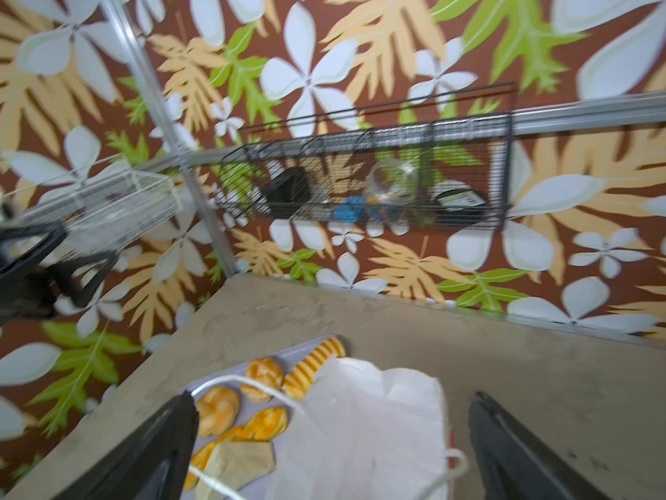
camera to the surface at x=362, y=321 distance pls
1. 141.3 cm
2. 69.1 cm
2
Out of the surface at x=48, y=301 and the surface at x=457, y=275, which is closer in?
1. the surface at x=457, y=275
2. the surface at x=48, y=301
2
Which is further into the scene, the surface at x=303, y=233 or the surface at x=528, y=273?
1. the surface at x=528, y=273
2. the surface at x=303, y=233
2
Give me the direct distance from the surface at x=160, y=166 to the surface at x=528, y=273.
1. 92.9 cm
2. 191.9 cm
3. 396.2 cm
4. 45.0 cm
1
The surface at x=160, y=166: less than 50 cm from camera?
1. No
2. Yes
1
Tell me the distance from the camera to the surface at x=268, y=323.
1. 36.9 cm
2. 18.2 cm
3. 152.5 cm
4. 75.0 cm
4
